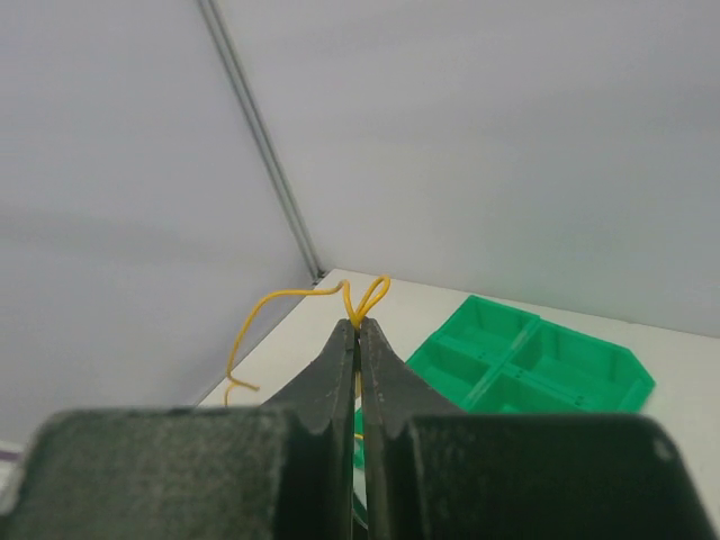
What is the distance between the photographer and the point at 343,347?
0.377 feet

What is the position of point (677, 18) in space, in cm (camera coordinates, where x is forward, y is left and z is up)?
(49.4, -35.9, 29.2)

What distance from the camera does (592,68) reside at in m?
0.568

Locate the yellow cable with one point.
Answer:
[294,295]

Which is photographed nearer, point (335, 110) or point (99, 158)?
point (99, 158)

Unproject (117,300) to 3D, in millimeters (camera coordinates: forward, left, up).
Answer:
(820, 459, -47)

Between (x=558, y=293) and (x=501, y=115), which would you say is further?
(x=558, y=293)

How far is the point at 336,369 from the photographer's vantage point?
0.099 m

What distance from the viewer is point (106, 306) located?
805 millimetres

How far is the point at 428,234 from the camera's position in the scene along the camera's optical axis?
915 mm

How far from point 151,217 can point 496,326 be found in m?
0.688

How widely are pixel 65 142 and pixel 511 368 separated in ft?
2.624

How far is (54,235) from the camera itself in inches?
28.42

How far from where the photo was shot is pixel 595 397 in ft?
2.108

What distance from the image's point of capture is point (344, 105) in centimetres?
83.1

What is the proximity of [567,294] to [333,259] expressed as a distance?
1.908 ft

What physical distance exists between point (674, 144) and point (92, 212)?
903 millimetres

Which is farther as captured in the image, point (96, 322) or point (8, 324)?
point (96, 322)
